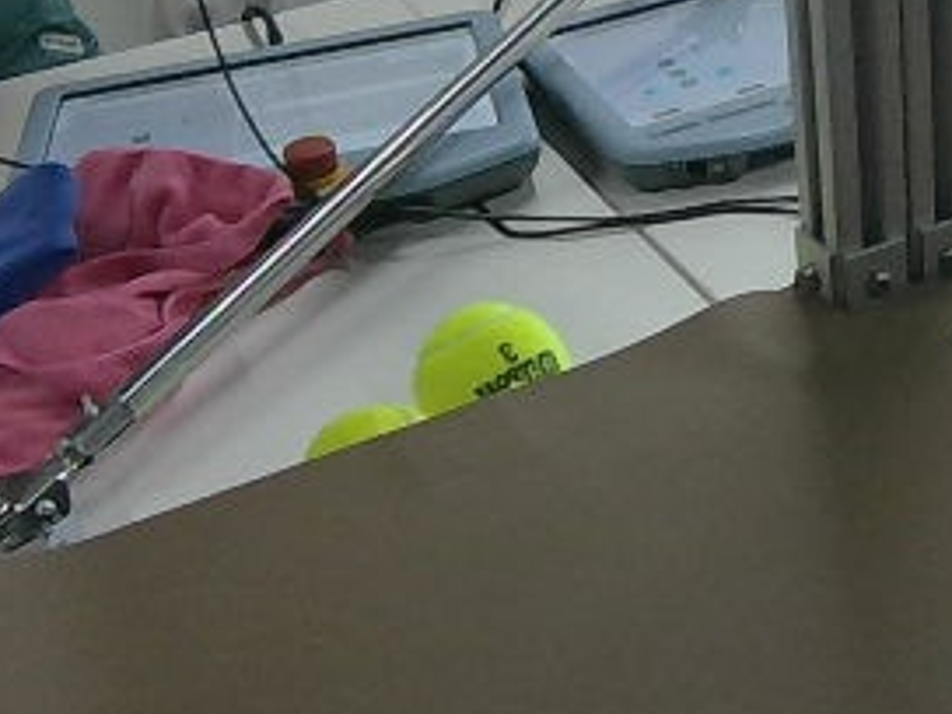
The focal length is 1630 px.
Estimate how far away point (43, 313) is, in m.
0.79
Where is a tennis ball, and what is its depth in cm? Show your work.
Location: (484, 351)
Opposite edges: (416, 372), (552, 327)
Size in the image = √((552 − 416)² + (372 − 327)²) = 143 px
Real size ≈ 6.1 cm
Depth = focal length × real size / size in the image = 1630 × 6.1 / 143 = 69.5 cm
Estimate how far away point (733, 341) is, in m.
0.59
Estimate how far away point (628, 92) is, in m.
0.97
